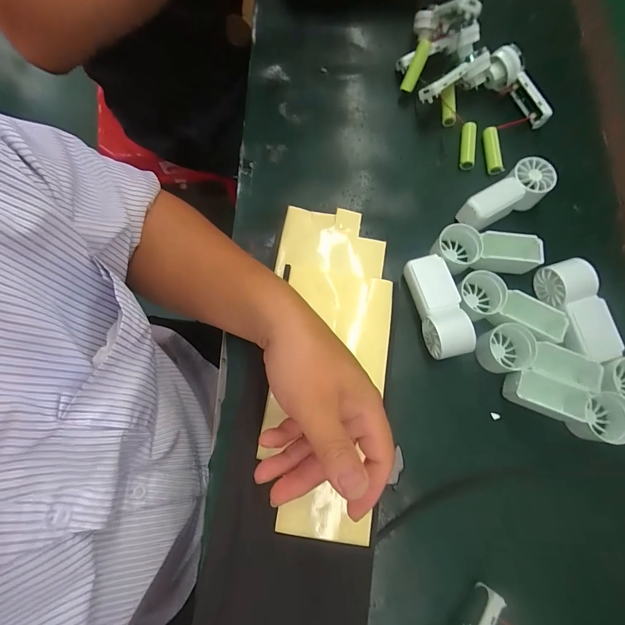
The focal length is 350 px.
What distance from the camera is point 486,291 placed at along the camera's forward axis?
338 mm

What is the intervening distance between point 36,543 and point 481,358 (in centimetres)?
33.8

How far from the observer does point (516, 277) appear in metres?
0.347

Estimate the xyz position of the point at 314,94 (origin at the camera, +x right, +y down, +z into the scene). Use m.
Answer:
(0.002, -0.251, 0.407)

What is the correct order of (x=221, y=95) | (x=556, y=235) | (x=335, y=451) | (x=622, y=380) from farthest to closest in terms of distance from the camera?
(x=221, y=95) → (x=556, y=235) → (x=622, y=380) → (x=335, y=451)

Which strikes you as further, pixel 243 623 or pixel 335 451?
pixel 243 623

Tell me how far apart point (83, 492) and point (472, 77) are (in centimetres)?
50.8

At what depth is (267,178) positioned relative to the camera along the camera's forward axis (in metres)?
0.379

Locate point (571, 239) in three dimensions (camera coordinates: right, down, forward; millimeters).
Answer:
(265, -74, 361)

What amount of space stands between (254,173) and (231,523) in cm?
34.1

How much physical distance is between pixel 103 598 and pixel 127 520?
4.7 cm

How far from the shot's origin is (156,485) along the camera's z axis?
295mm

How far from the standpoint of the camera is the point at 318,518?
0.283 meters

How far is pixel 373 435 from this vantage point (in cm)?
22.9

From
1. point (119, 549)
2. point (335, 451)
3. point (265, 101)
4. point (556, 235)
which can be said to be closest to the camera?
point (335, 451)

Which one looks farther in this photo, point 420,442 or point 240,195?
point 240,195

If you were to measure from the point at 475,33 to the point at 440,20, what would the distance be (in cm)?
4.0

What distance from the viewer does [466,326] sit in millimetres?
304

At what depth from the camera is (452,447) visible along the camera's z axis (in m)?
0.308

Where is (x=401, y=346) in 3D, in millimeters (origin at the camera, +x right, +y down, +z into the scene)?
(83, 31, 328)

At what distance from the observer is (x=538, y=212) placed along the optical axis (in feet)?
1.196

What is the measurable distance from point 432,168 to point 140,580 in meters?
0.457

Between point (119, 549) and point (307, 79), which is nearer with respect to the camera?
point (119, 549)
